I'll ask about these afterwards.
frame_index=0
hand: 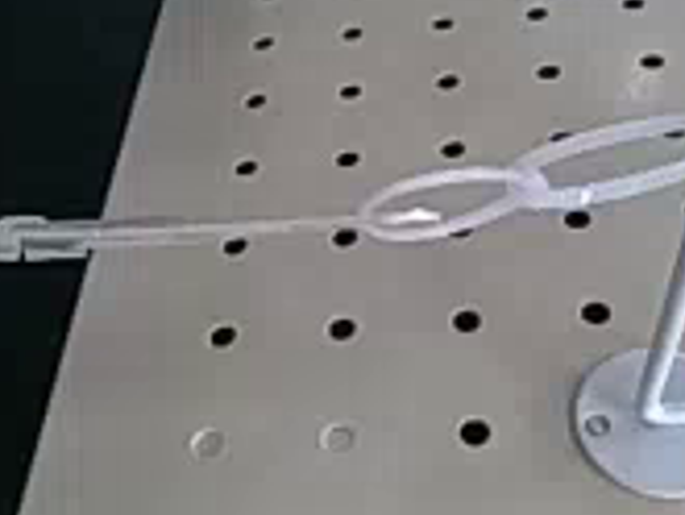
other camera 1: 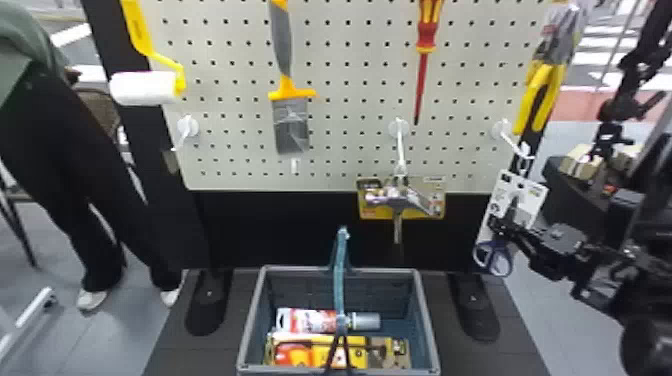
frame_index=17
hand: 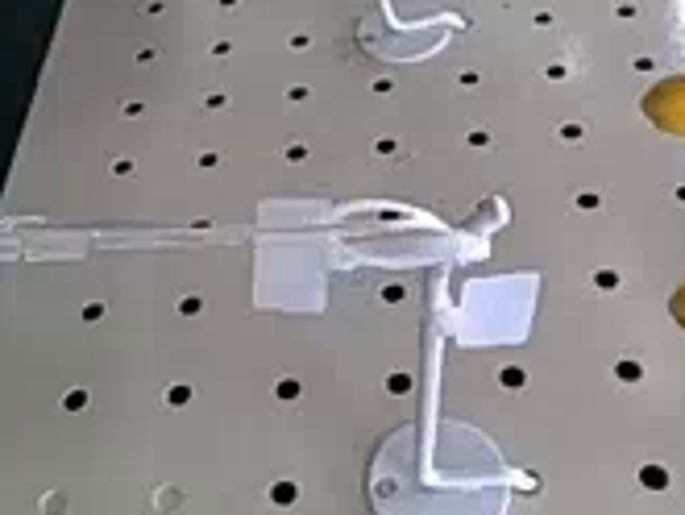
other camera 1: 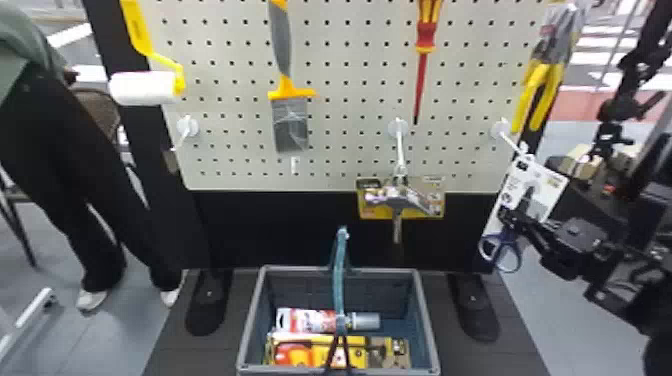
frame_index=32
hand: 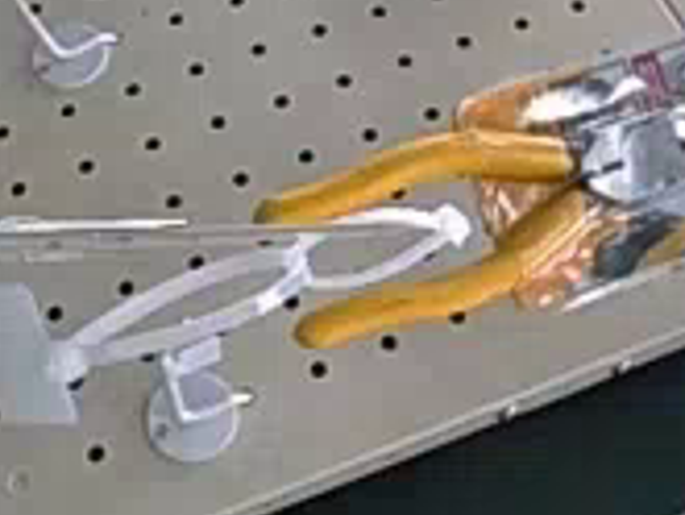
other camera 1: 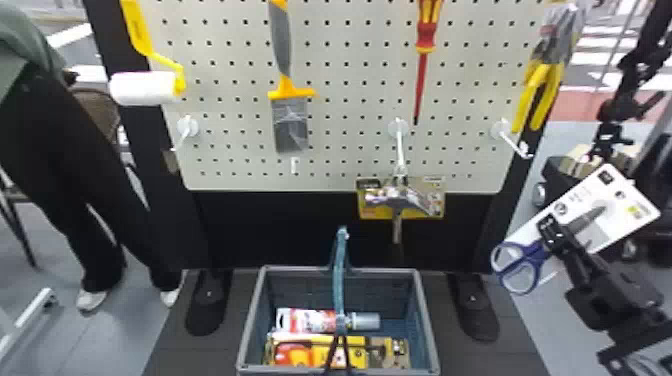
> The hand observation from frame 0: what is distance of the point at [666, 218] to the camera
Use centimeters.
Around 22.1 centimeters.
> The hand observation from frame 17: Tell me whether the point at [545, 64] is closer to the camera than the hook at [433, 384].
no
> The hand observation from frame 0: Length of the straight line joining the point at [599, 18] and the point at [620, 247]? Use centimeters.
Roughly 9.1 centimeters in a straight line.
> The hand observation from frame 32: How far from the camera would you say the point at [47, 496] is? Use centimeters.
The camera is 32.0 centimeters from the point at [47, 496].
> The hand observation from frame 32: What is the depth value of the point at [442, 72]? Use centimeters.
Somewhere near 39.5 centimeters.
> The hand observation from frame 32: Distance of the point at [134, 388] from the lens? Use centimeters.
Around 33.6 centimeters.
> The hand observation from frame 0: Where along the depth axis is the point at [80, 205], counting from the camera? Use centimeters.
Maybe 26.7 centimeters.
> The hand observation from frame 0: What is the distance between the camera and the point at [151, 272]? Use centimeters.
That's 23.5 centimeters.
